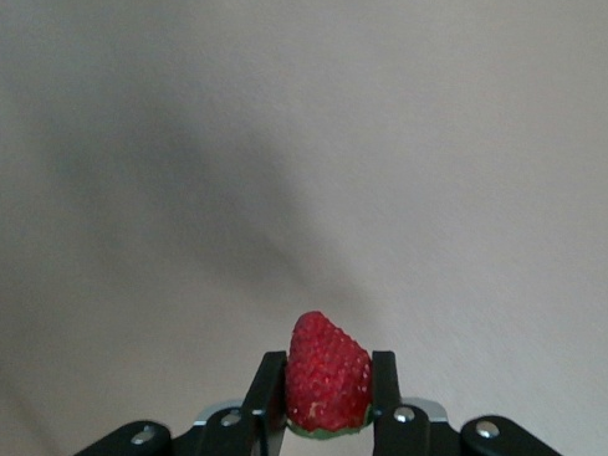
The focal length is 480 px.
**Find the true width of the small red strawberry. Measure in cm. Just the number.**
2.5

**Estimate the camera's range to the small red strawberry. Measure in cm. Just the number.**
13.9

